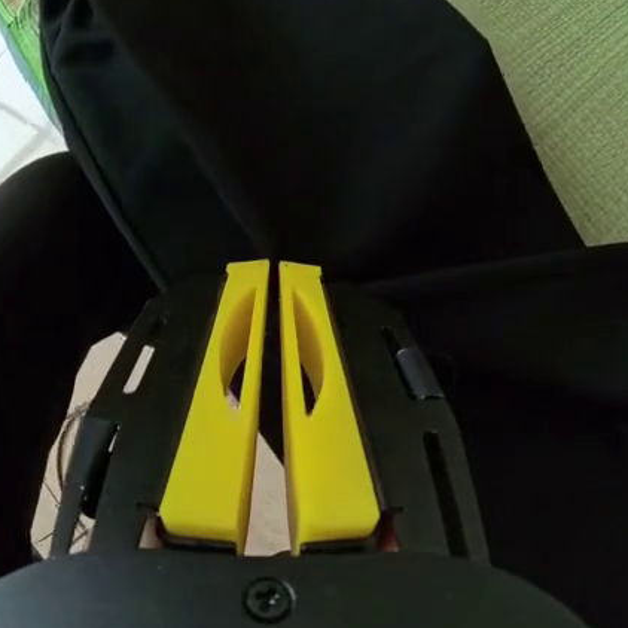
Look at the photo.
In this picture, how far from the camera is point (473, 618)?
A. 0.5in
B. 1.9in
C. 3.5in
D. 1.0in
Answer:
B
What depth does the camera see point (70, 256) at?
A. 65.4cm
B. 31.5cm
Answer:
B
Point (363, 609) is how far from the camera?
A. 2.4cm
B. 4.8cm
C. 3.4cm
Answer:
B
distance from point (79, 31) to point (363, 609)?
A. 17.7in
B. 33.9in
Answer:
A
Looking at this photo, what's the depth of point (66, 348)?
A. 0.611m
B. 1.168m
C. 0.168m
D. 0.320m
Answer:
D
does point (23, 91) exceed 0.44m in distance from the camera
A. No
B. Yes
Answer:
B
